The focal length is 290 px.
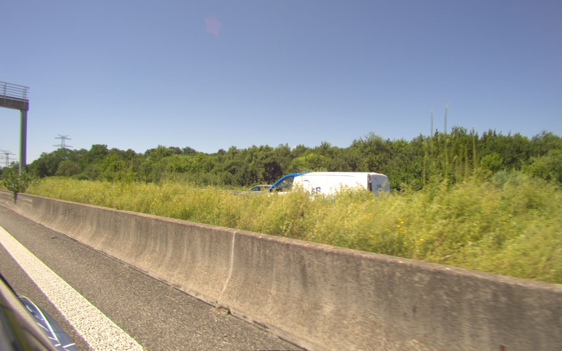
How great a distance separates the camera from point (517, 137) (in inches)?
1846

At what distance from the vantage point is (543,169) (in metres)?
32.3

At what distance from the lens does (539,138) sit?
4900 cm

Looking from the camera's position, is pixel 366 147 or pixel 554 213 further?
pixel 366 147

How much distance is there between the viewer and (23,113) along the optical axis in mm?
22631

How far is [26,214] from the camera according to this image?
1114 cm

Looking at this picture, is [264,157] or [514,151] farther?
[264,157]

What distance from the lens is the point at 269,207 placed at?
5839 millimetres

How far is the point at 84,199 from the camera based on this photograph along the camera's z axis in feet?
28.0

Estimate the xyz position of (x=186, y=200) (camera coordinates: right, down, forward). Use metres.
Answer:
(-1.90, 0.54, 6.13)

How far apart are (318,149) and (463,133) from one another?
33.6 m

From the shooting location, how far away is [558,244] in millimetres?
2224

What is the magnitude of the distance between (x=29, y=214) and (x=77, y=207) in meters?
5.42

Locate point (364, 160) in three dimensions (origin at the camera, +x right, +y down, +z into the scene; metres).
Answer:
(16.03, -2.49, 53.26)

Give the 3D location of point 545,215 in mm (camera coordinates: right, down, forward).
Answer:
(2361, 351, 2562)

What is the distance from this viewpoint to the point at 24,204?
12156 millimetres

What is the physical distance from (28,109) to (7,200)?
1116cm

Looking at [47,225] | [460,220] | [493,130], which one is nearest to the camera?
[460,220]

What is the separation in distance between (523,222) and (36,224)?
12.1 m

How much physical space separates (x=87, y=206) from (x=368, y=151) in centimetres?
5569

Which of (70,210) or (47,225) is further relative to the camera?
(47,225)

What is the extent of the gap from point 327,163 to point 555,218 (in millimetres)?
44331

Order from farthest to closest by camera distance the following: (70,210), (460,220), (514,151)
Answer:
1. (514,151)
2. (70,210)
3. (460,220)
